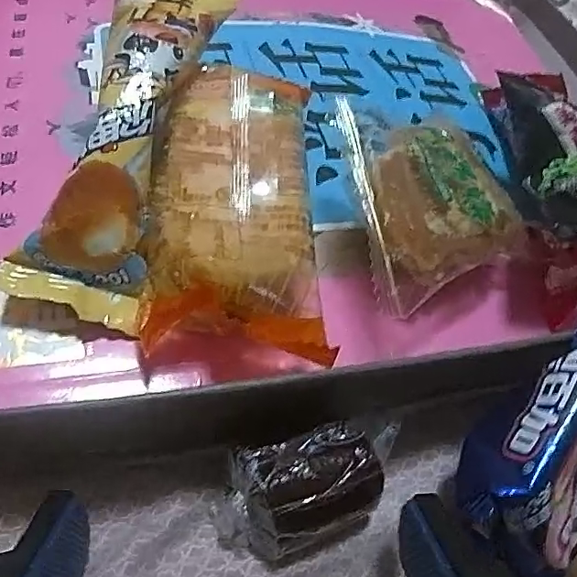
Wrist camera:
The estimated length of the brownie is 39 millimetres.
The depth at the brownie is 115 millimetres.
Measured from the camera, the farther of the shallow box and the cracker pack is the cracker pack.
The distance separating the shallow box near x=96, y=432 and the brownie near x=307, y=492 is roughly 45 millimetres.
